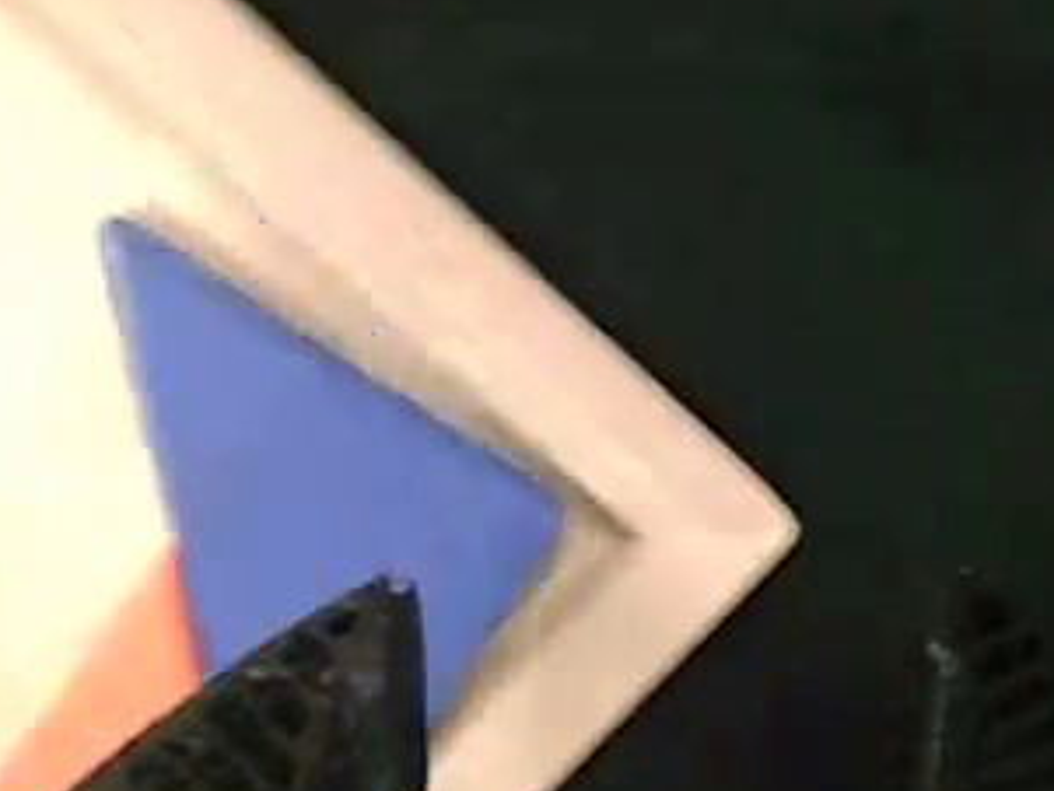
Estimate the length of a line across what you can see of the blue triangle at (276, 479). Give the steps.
Physical size ≈ 2.8 cm
Edge pixels: (188, 618), (350, 364)
Size in pixels = √((350 − 188)² + (618 − 364)²) = 301 px
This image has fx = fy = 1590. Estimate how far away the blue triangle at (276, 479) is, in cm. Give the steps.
Depth = focal length × physical size / size in pixels = 1590 × 2.8 / 301 = 14.8 cm
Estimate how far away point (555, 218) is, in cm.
14.4
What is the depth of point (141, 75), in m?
0.136
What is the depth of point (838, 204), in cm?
14.6
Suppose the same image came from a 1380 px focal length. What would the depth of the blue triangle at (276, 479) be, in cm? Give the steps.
Depth = focal length × physical size / size in pixels = 1380 × 2.8 / 301 = 12.8 cm
